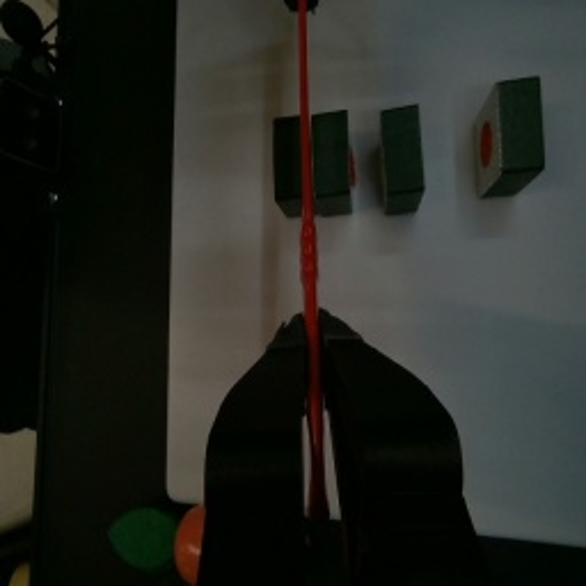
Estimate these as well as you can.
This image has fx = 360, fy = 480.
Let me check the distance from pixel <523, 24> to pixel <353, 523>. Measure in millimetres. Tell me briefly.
Looks like 229 millimeters.
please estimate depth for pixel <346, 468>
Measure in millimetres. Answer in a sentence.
That's 107 millimeters.
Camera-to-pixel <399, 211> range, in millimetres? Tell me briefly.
Maybe 213 millimeters.
